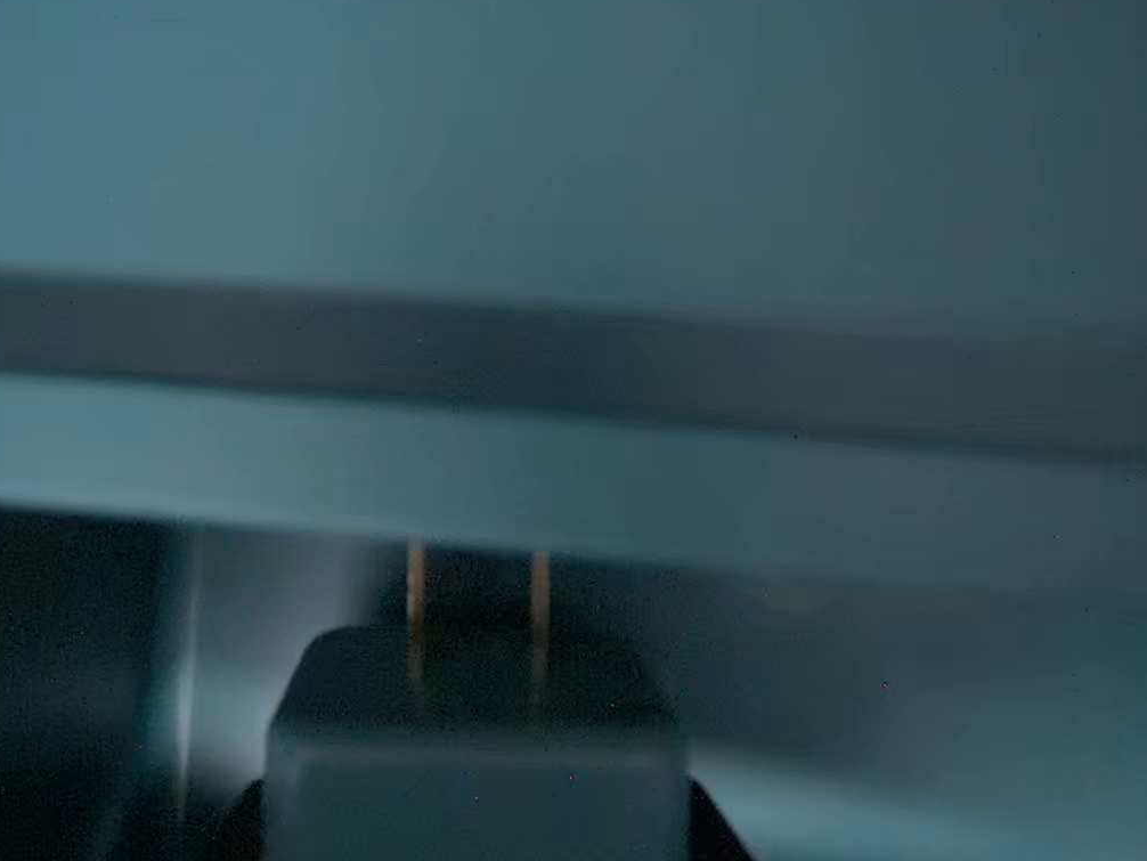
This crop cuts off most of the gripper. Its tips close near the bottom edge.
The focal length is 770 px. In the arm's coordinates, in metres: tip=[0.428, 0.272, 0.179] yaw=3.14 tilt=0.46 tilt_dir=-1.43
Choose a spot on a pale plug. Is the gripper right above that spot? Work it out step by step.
Pale plug: at (471, 851)
Spot straight below the gripper: (492, 823)
Offset right in the picture ≈ 0.000 m
Offset up in the picture ≈ 0.012 m, ignoring height (the point only appears below the landing spot because of the viewpoint)
Picture right, in the arm's axes = (cos(yaw), sin(yaw)) = (cos(3.14), sin(3.14)) = (-1.000, 0.002)
Picture up, in the arm's axes = (-sin(yaw), cos(yaw)) = (-0.002, -1.000)
Move = offset right × picture right + offset up × picture up = 0.000 × (-1.000, 0.002) + 0.012 × (-0.002, -1.000) = (0.000, -0.012) m
Goal = tip + move = (0.428, 0.272) + (0.000, -0.012) = (0.428, 0.260) m
Length of the move = √(0.000² + (-0.012)²) = 0.012 m
Lined up (within 0.02 m)? 0.012 < 0.02, so yes
